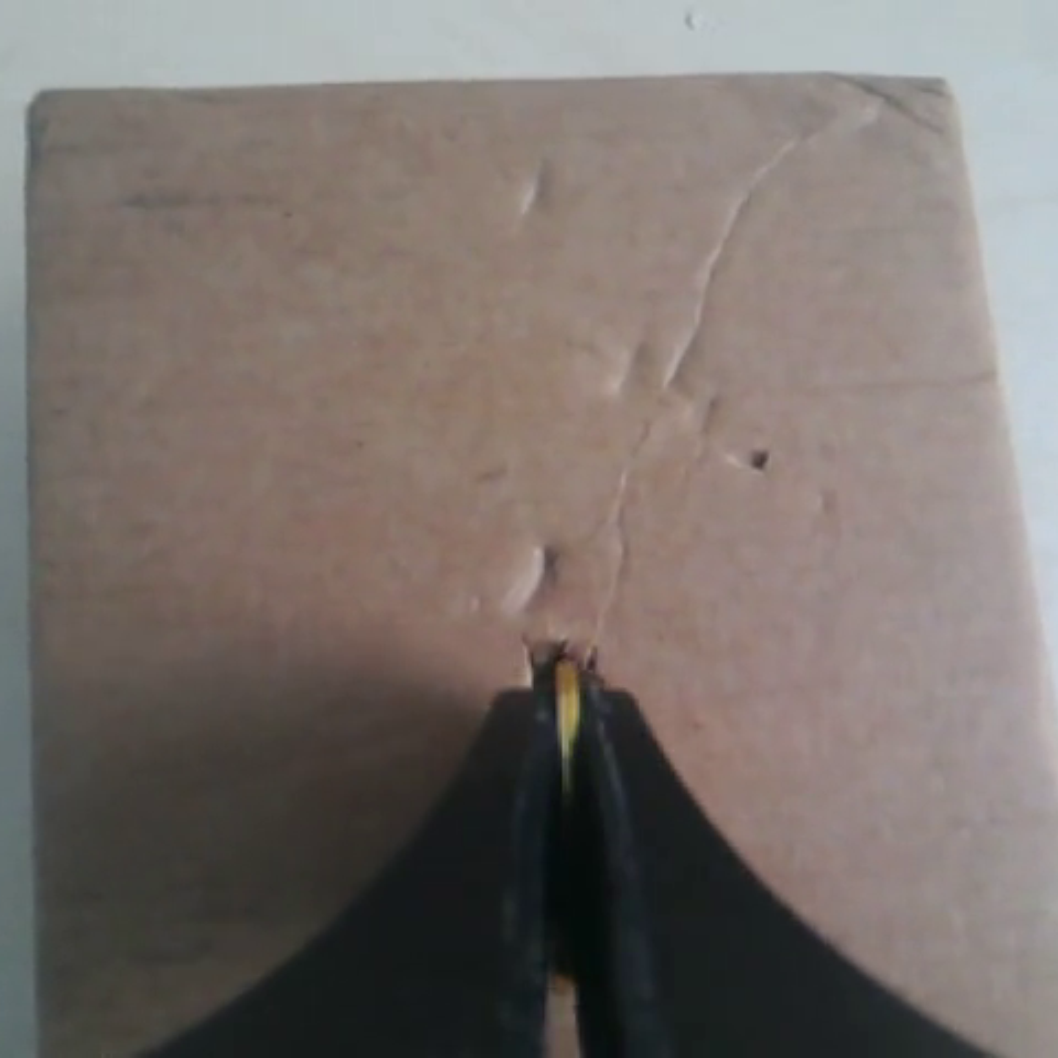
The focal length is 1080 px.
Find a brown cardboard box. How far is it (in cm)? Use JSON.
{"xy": [424, 380], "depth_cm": 15.1}
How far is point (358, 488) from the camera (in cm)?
14.7
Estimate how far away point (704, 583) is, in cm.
15.1
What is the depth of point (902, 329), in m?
0.161
